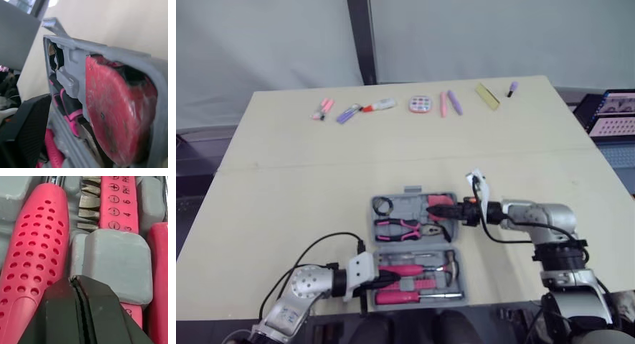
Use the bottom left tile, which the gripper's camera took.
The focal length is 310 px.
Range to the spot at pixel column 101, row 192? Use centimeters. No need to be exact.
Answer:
roughly 14 centimeters
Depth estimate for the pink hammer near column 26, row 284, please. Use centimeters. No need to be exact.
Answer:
roughly 10 centimeters
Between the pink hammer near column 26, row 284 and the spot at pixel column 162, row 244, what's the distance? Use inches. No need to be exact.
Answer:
roughly 2 inches
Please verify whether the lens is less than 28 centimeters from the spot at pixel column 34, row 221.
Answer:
yes
